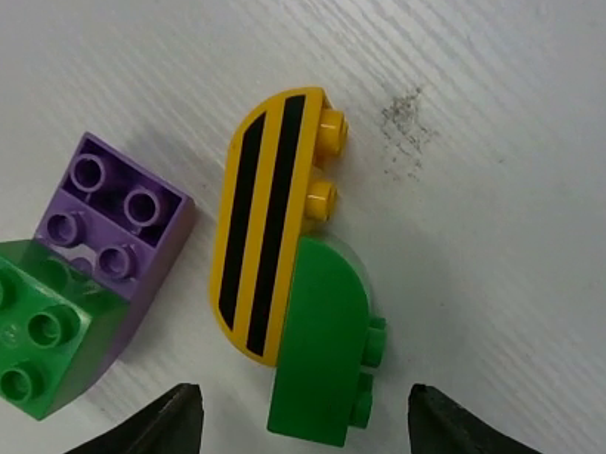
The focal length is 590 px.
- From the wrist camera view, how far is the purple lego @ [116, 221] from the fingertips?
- about 65 mm
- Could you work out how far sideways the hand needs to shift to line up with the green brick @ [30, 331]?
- left: 62 mm
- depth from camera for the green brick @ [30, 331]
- about 132 mm
